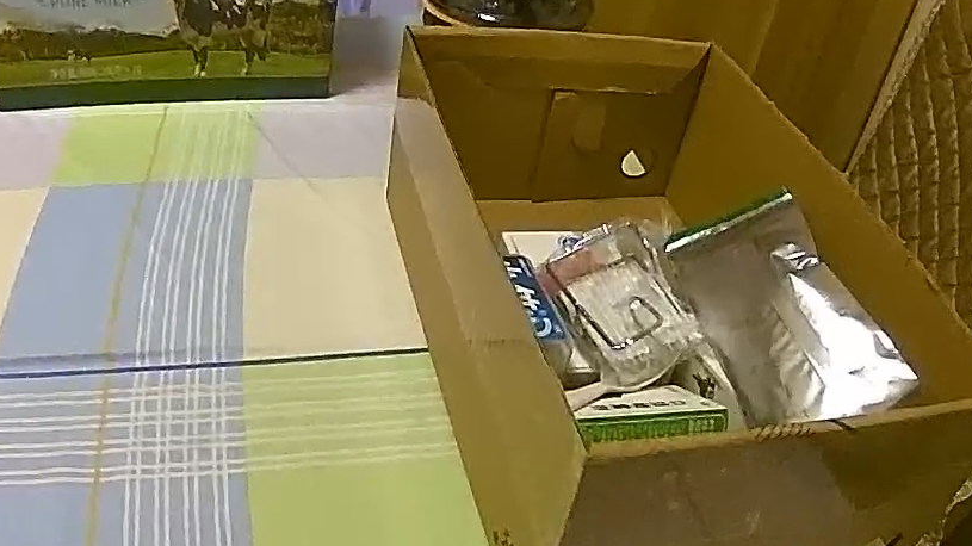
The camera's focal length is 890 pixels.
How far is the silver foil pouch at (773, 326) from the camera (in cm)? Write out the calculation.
True size ~ 7.4 cm
Edges: (721, 356), (845, 286)
Size in the image = sqrt((845 - 721)**2 + (356 - 286)**2) = 142 px
Depth = focal length * true size / size in the image = 890 * 7.4 / 142 = 46.4 cm
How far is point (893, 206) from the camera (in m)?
0.949
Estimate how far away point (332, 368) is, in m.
0.469
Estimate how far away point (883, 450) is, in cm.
34.2
